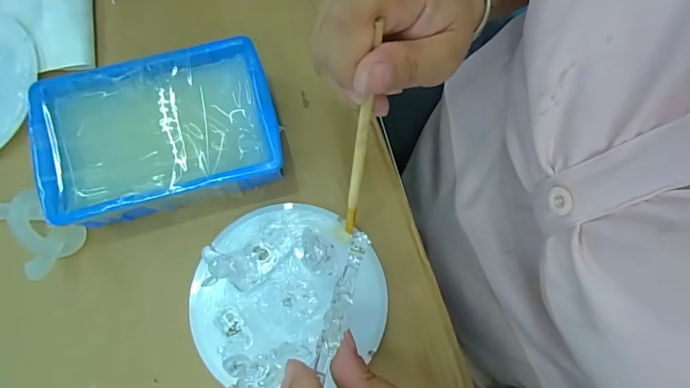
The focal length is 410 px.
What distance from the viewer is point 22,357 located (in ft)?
0.900

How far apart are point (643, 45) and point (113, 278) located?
33.5 cm

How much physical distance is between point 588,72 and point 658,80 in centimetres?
2.8

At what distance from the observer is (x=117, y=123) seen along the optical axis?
0.261 m

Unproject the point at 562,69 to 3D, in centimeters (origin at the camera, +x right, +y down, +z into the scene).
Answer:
(10.8, -6.2, 20.5)

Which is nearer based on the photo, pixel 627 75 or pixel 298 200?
pixel 627 75

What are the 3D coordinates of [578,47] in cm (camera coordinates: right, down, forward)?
(11.2, -7.0, 19.8)

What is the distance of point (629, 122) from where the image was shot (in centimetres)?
18.4

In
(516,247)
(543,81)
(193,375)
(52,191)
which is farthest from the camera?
(516,247)

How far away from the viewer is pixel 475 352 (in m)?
0.389

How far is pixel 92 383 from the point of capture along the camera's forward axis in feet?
0.895

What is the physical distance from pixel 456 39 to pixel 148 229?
238mm

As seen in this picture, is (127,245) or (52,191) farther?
(127,245)

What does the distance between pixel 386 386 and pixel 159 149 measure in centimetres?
18.9

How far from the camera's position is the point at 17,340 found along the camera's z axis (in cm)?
27.7

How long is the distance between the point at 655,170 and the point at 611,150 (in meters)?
0.019

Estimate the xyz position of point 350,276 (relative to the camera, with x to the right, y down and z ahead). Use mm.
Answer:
(4, 55, 277)

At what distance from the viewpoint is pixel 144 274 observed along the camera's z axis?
0.957ft

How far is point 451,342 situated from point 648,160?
0.170 metres

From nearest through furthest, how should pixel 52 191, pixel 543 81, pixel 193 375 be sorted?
pixel 543 81
pixel 52 191
pixel 193 375

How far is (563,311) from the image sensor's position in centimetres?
22.7

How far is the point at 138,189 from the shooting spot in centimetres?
25.0

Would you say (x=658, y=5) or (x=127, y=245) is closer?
(x=658, y=5)
